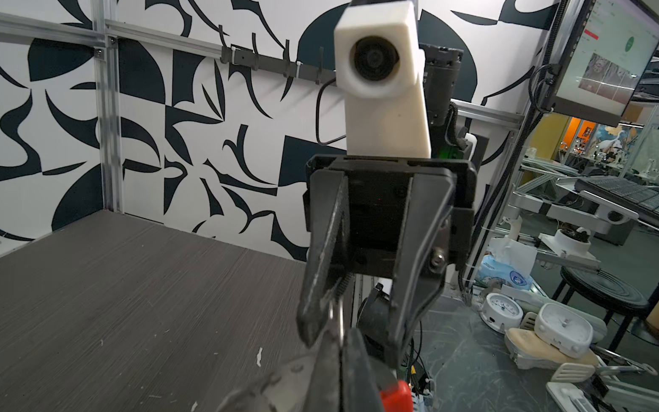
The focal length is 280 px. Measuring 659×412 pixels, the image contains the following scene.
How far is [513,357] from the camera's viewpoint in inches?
23.41

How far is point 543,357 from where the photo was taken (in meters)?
0.565

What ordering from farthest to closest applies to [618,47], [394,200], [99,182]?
[99,182] → [618,47] → [394,200]

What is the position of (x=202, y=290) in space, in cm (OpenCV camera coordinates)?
(-26.4, 16.2, 61.6)

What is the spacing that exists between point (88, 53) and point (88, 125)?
0.164 m

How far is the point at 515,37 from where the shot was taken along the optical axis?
582 mm

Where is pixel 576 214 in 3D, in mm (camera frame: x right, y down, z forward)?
(567, 17, 630)

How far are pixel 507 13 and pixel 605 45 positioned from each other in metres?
0.190

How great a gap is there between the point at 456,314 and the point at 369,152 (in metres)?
0.652

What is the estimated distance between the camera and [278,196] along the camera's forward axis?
791 millimetres

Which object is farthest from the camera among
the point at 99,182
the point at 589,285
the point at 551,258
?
the point at 589,285

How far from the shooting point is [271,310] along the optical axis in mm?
606

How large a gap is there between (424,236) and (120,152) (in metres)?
0.944

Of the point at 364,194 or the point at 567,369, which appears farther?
the point at 567,369

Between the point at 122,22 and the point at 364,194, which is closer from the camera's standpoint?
the point at 364,194

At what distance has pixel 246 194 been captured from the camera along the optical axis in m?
0.804

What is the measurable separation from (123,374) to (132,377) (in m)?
0.014

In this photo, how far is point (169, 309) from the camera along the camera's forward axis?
56.1 cm

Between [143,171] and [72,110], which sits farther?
[143,171]

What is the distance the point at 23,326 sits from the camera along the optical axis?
48.1 centimetres

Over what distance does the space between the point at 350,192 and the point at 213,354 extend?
460 millimetres

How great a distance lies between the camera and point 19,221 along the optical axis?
2.100 feet

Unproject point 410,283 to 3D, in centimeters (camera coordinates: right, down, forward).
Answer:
(3.3, 2.9, 11.6)
